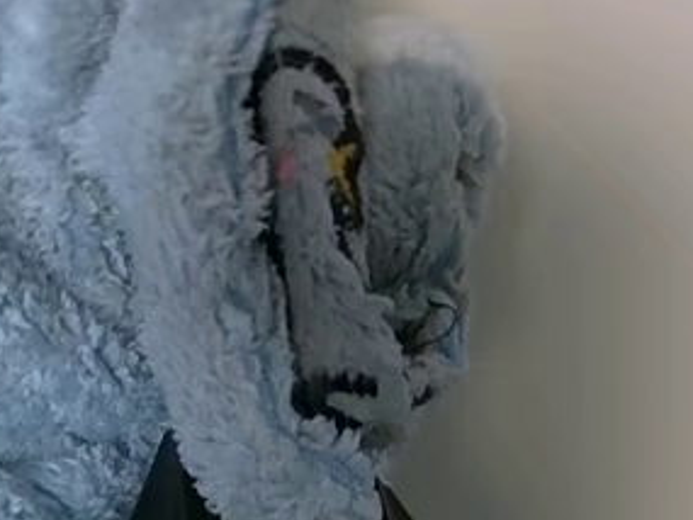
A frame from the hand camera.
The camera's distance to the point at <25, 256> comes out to 111 millimetres.
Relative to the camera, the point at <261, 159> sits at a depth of 98 millimetres.
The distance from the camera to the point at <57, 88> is 111 millimetres.
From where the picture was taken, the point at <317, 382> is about 99 millimetres away.
